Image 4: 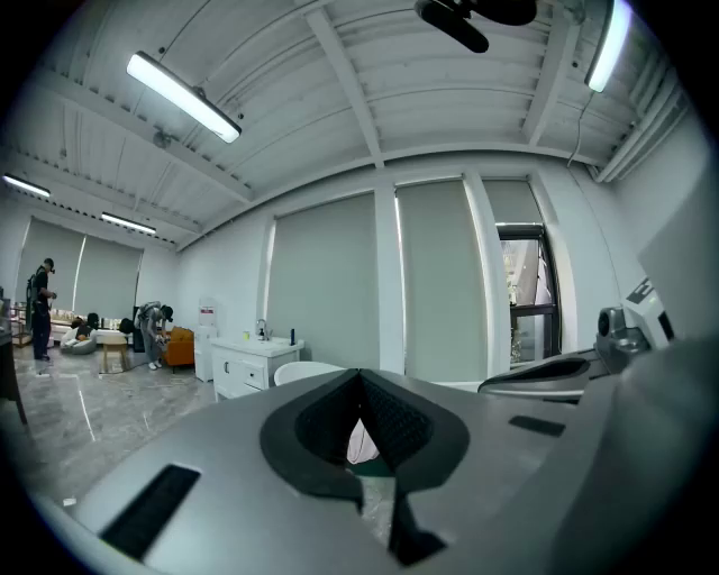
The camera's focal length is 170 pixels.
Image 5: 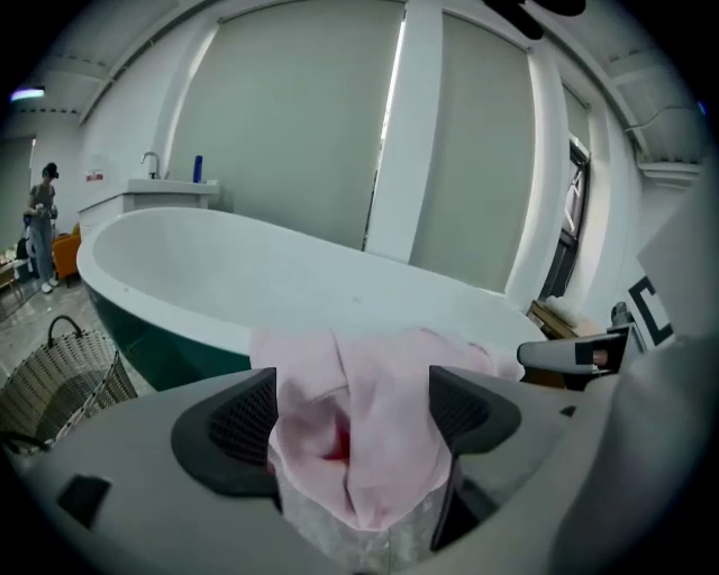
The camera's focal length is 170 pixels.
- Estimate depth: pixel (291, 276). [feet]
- Around 2.3 feet
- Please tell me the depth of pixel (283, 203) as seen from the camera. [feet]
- Around 2.7 feet
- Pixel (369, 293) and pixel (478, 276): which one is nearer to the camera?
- Pixel (369, 293)
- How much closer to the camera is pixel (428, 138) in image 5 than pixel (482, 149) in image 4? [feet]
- 2.5 feet
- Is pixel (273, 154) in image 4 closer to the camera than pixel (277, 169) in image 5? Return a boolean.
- False
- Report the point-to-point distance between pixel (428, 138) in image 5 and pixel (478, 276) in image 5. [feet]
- Around 2.7 feet
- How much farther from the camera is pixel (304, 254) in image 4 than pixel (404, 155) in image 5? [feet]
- 4.8 feet
